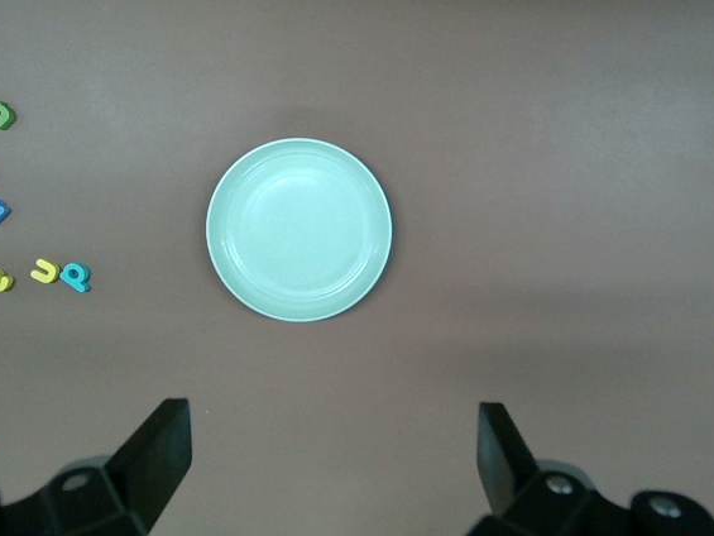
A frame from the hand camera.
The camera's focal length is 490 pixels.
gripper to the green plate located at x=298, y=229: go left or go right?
Left, I think.

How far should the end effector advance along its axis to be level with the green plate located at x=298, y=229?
387 mm forward.

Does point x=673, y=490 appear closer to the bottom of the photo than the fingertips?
Yes.

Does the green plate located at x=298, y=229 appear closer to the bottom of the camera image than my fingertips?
No.

